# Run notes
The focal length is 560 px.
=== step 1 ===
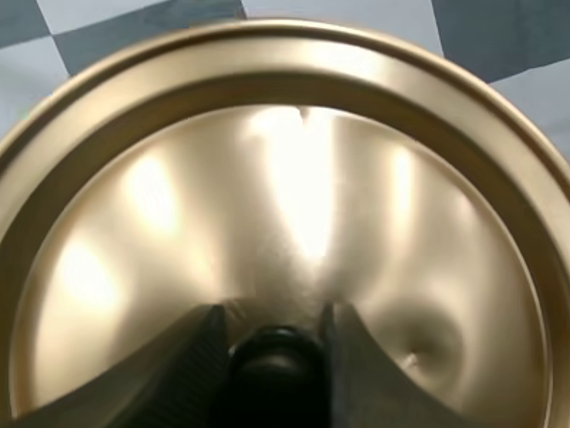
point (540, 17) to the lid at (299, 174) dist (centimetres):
43
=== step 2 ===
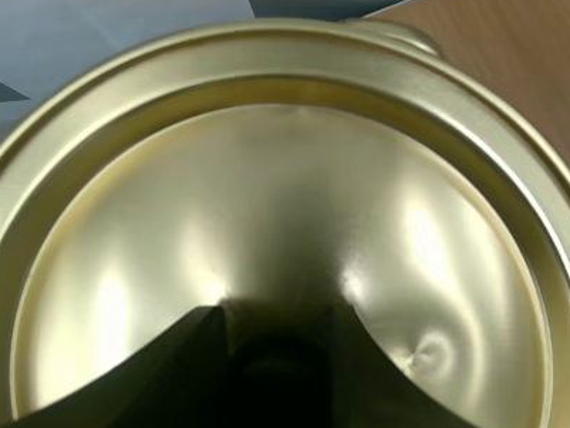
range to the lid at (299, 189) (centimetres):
15
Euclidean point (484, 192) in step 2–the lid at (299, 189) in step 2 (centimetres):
5
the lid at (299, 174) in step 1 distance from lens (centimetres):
15
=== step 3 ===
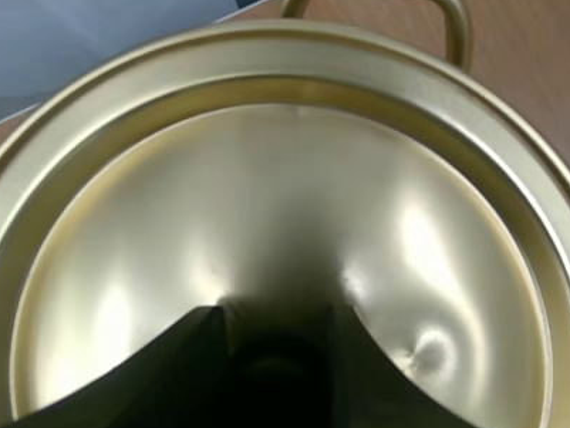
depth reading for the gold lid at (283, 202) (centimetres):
14
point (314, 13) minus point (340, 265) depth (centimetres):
9
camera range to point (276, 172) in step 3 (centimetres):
14
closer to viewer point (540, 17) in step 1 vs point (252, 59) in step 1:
point (252, 59) in step 1
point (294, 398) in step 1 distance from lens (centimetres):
11
